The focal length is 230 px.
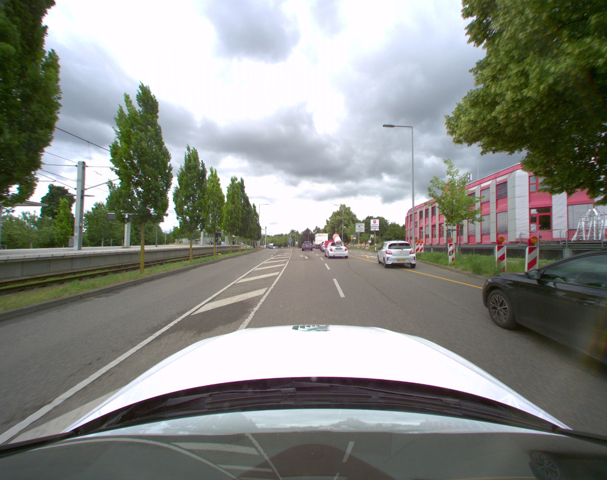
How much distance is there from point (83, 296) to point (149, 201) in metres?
5.56

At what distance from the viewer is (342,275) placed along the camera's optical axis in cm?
969

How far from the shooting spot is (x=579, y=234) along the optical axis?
1704 centimetres

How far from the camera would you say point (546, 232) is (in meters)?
19.0

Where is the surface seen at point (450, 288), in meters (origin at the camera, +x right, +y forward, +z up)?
(4.34, 6.90, -1.49)

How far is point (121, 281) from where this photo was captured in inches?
308

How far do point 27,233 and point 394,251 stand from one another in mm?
37202

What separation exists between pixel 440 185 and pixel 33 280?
2105 centimetres

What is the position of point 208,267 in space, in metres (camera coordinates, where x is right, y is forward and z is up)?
(-5.62, 12.87, -1.63)

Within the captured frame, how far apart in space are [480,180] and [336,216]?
137 ft

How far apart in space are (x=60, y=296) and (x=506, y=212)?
97.8 ft

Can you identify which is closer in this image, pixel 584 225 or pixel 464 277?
pixel 464 277

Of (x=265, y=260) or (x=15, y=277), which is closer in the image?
(x=15, y=277)

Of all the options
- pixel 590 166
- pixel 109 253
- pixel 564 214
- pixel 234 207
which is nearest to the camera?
pixel 590 166

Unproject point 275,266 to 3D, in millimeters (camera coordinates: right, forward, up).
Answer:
(-1857, 13252, -1592)

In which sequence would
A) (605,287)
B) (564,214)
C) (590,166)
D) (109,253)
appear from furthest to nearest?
(564,214), (109,253), (590,166), (605,287)

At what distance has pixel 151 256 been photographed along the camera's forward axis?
21.2 m

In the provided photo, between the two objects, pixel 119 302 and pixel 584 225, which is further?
pixel 584 225

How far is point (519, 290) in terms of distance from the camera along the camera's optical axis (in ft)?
11.3

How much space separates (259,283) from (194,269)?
19.5 feet

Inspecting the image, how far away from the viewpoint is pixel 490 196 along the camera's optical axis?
2340 centimetres

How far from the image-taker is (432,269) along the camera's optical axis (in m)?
11.3

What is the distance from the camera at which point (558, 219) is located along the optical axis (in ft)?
60.4
